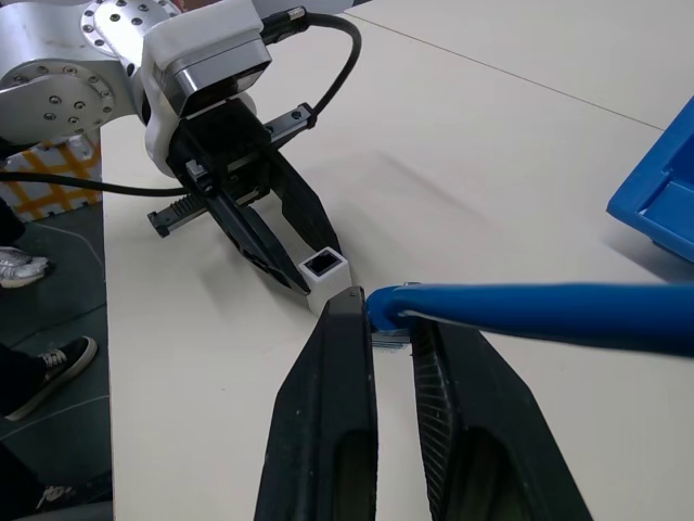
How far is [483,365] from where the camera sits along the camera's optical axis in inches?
2.72

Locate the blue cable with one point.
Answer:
(542, 315)

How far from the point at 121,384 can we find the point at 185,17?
0.173m

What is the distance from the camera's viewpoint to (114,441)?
194 mm

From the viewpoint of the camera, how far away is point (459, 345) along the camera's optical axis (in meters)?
0.072

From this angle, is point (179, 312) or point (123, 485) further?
point (179, 312)

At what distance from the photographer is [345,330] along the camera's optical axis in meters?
0.075

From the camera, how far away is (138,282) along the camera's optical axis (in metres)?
0.262

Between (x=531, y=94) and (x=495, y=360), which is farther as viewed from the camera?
(x=531, y=94)

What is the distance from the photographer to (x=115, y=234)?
0.988ft

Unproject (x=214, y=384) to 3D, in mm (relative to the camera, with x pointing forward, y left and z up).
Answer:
(205, 61, -59)

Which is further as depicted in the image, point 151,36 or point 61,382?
point 61,382

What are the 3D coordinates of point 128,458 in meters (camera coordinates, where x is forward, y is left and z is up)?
(0.188, 0.095, -0.088)

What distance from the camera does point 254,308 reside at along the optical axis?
9.09 inches

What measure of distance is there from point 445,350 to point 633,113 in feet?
1.087

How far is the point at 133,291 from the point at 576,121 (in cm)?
32.7

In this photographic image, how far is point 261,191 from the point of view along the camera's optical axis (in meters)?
0.244
